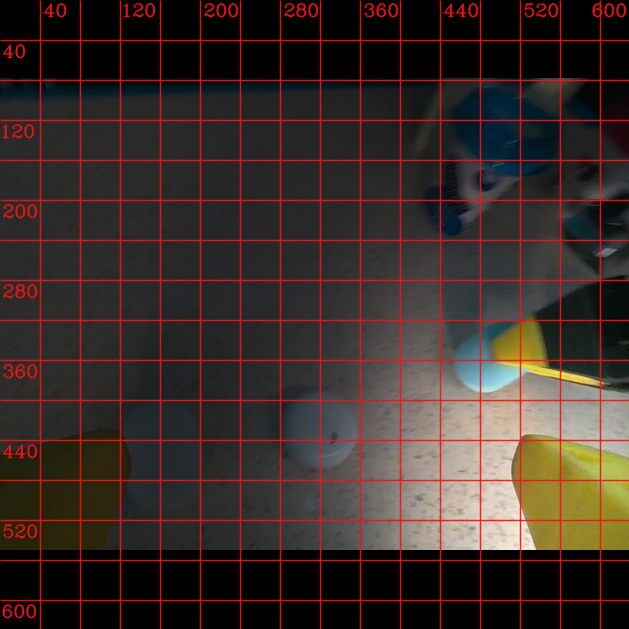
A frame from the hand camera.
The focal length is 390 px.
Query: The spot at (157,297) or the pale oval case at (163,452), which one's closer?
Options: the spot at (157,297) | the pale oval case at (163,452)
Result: the pale oval case at (163,452)
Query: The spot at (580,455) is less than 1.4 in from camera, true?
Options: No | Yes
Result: No
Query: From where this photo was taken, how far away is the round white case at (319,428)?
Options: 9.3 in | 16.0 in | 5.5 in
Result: 9.3 in
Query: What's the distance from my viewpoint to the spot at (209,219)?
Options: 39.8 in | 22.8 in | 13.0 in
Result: 13.0 in
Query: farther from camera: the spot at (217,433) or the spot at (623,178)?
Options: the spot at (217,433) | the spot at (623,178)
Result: the spot at (623,178)
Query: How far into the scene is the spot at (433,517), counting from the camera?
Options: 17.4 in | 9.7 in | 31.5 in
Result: 9.7 in
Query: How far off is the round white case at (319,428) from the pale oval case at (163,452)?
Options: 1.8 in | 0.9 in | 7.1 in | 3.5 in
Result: 3.5 in
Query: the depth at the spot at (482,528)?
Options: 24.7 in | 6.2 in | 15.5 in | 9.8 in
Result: 9.8 in
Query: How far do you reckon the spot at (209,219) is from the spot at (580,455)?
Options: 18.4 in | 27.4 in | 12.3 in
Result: 12.3 in
